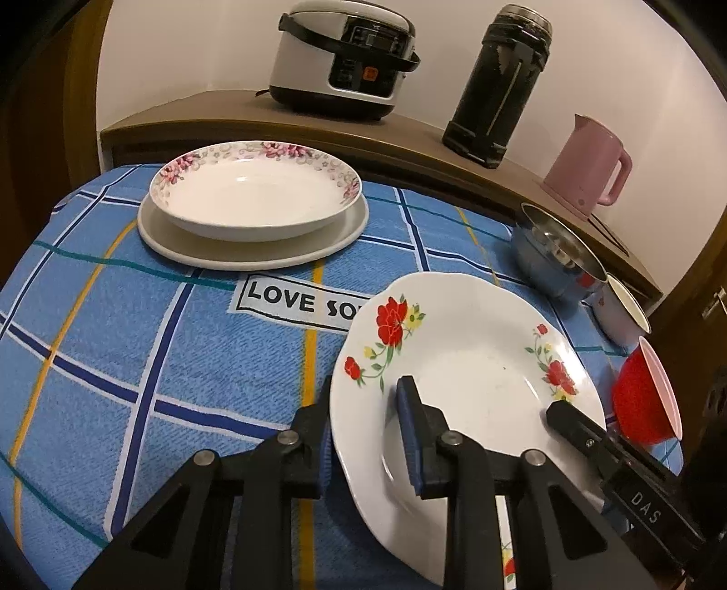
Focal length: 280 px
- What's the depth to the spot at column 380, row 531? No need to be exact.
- The depth is 7 cm.
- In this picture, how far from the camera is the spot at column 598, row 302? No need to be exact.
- Approximately 26 cm.
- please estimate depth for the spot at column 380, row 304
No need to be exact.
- The camera is 13 cm from the spot at column 380, row 304.
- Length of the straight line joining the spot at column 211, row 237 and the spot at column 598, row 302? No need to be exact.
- Somewhere around 40 cm.
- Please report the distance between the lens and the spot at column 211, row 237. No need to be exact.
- Maybe 14 cm.
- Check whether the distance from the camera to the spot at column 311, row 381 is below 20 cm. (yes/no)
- yes
